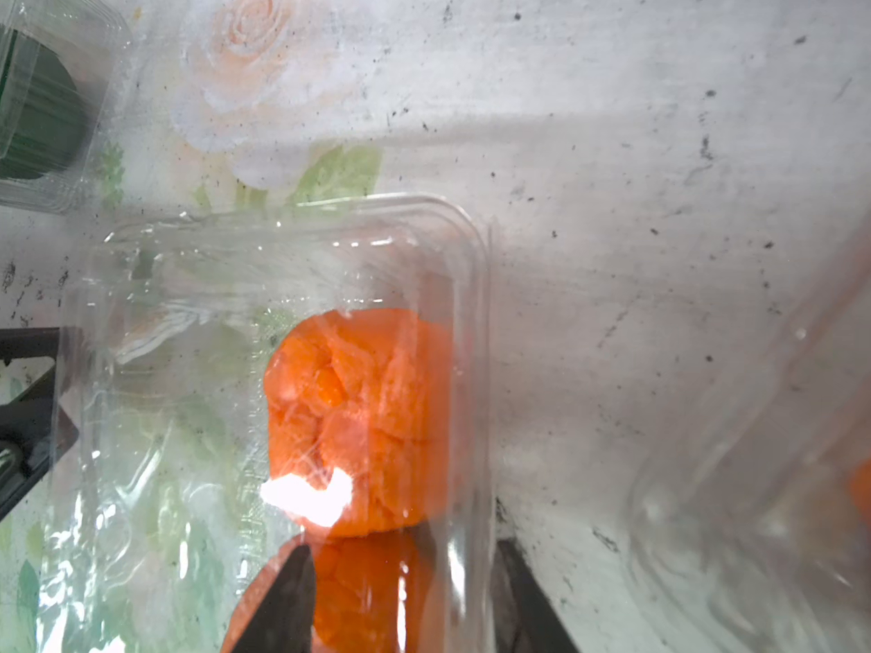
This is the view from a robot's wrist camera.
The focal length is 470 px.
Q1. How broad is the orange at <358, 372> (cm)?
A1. 5.4 centimeters

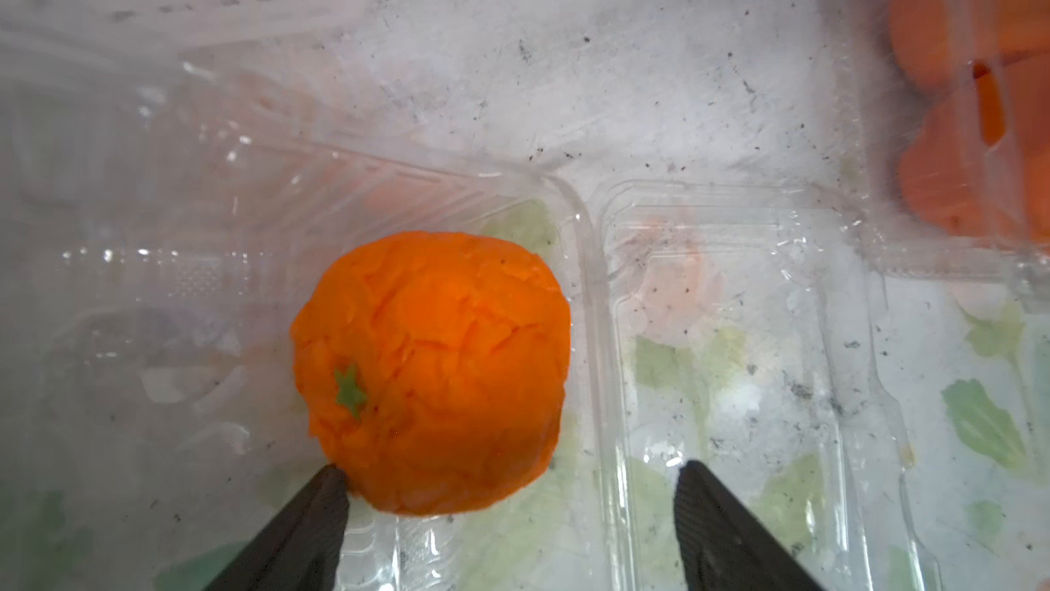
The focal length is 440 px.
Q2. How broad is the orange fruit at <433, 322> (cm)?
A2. 6.4 centimeters

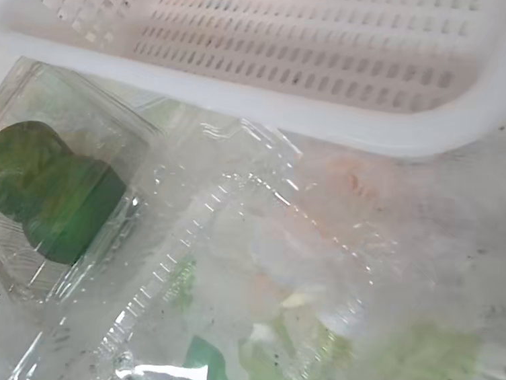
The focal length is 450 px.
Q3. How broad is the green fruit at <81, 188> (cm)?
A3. 5.3 centimeters

